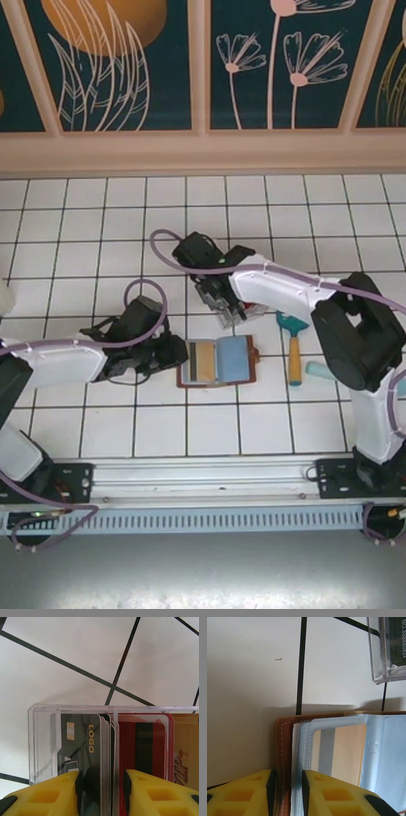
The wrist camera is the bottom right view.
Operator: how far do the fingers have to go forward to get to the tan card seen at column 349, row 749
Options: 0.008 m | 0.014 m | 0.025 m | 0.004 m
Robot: 0.025 m
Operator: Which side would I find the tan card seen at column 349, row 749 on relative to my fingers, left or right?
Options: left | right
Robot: right
